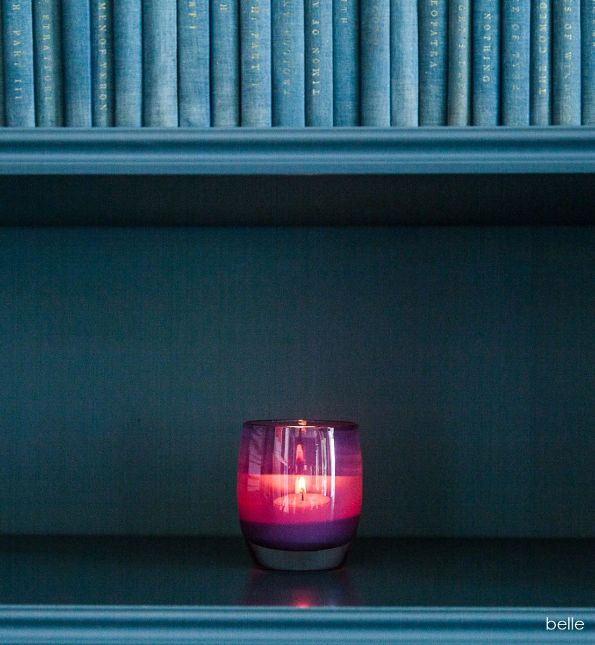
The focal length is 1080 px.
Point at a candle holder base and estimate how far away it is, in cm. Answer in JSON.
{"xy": [299, 558], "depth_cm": 68.0}
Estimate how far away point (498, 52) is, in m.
0.626
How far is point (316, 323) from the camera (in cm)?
80.9
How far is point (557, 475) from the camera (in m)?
0.803
